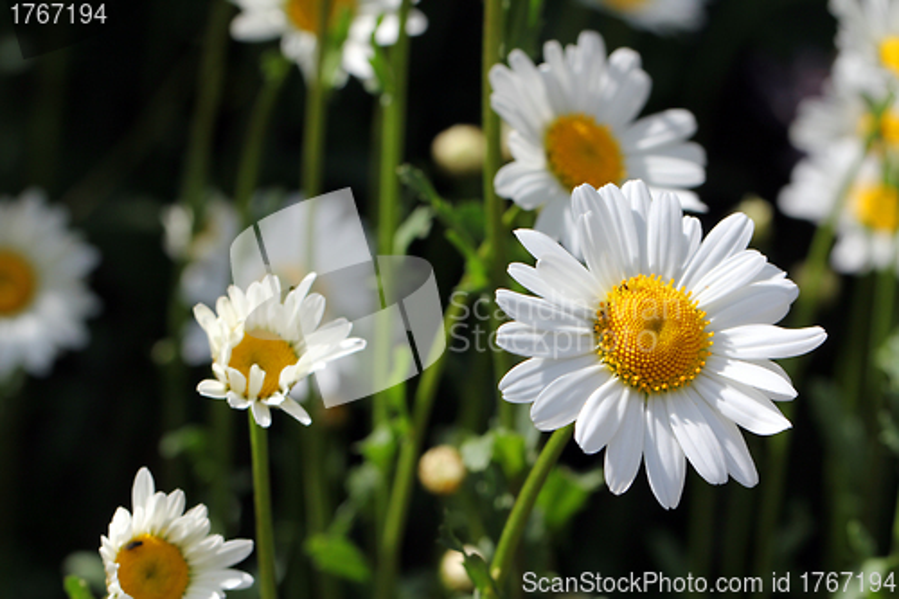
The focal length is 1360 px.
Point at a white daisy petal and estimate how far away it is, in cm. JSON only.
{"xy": [766, 342], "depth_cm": 18.8}
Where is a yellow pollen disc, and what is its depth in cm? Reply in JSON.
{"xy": [651, 335], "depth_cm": 19.0}
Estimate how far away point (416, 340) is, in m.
0.240
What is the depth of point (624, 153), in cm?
23.3
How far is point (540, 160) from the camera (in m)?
0.222
